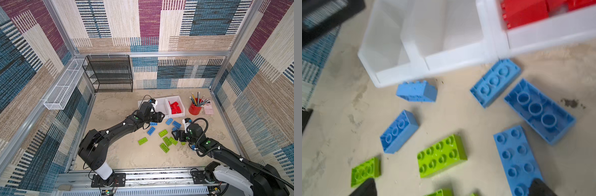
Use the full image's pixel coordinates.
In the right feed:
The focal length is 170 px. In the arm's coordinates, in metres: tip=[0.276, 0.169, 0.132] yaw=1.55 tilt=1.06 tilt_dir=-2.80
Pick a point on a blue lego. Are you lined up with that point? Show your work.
Blue lego: pixel (514, 155)
Spot straight below the gripper: (508, 191)
Error right in the image ≈ 0.016 m
Error up in the image ≈ 0.030 m
Image right, in the arm's axes = (cos(yaw), sin(yaw)) = (cos(1.55), sin(1.55)) = (0.021, 1.000)
Image up, in the arm's axes = (-sin(yaw), cos(yaw)) = (-1.000, 0.021)
Move = error right * image right + error up * image up = 0.016 * (0.021, 1.000) + 0.030 * (-1.000, 0.021) = (-0.030, 0.017) m
Target = tip + move = (0.276, 0.169) + (-0.030, 0.017) = (0.246, 0.186) m
Length of the move = sqrt((-0.030)^2 + 0.017^2) = 0.034 m
Lined up (within 0.02 m)? 0.034 >= 0.02, so no
